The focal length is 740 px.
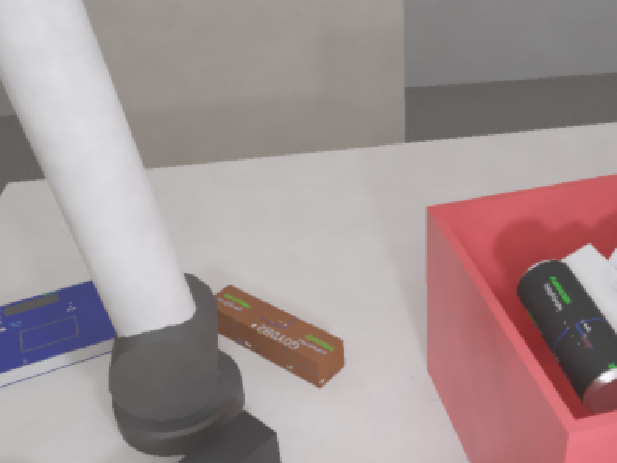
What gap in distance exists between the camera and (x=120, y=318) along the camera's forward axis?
72.0cm

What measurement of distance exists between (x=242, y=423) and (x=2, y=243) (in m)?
0.605

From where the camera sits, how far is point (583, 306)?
1.955 feet

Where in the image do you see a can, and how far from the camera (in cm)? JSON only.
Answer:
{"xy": [580, 337], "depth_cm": 57.5}

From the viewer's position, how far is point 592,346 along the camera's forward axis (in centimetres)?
56.4

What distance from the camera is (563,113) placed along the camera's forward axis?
2792 millimetres

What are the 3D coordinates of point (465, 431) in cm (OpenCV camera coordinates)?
(15.6, 19.8, 73.4)

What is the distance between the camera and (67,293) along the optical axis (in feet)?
3.284

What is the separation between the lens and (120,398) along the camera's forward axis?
74.3 cm

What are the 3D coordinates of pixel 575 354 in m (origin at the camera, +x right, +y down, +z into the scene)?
(0.209, 0.096, 0.571)

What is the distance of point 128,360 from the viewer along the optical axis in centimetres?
71.9

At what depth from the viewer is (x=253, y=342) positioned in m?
0.891

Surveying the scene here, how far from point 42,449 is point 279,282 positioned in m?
0.353

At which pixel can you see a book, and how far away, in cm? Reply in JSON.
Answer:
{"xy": [38, 335], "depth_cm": 93.4}
